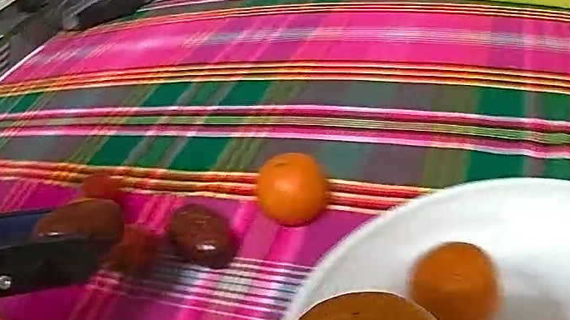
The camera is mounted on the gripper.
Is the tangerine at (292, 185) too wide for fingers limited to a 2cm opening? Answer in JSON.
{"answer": true}
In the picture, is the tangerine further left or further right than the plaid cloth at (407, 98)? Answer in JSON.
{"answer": "left"}
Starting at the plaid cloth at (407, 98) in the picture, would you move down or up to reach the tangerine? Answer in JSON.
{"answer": "down"}
